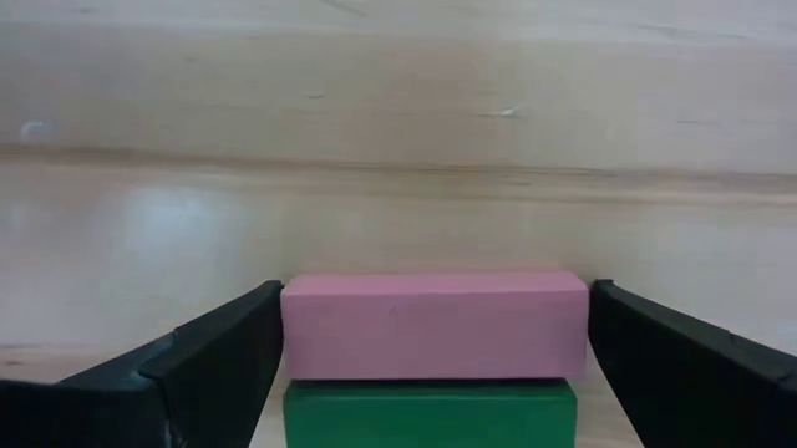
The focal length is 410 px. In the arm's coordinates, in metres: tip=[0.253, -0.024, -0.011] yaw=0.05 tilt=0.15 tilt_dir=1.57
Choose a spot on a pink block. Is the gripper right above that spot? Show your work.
Pink block: at (433, 326)
Where the gripper would land: (439, 298)
Error right in the image ≈ -0.002 m
Error up in the image ≈ -0.003 m
Image right, in the arm's axes = (cos(yaw), sin(yaw)) = (cos(0.05), sin(0.05)) = (0.999, 0.050)
Image up, in the arm's axes = (-sin(yaw), cos(yaw)) = (-0.050, 0.999)
Move = error right × image right + error up × image up = -0.002 × (0.999, 0.050) + (-0.003) × (-0.050, 0.999) = (-0.002, -0.003) m
Goal = tip + move = (0.253, -0.024) + (-0.002, -0.003) = (0.251, -0.027) m
Distance to move = √((-0.002)² + (-0.003)²) = 0.004 m
Lined up (within 0.02 m)? 0.004 < 0.02, so yes
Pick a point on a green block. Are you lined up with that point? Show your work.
Green block: at (429, 417)
Where the gripper would land: (439, 298)
Error right in the image ≈ -0.003 m
Error up in the image ≈ -0.027 m
Image right, in the arm's axes = (cos(yaw), sin(yaw)) = (cos(0.05), sin(0.05)) = (0.999, 0.050)
Image up, in the arm's axes = (-sin(yaw), cos(yaw)) = (-0.050, 0.999)
Move = error right × image right + error up × image up = -0.003 × (0.999, 0.050) + (-0.027) × (-0.050, 0.999) = (-0.002, -0.027) m
Goal = tip + move = (0.253, -0.024) + (-0.002, -0.027) = (0.251, -0.051) m
Distance to move = √((-0.002)² + (-0.027)²) = 0.027 m
Lined up (within 0.02 m)? 0.027 ≥ 0.02, so no
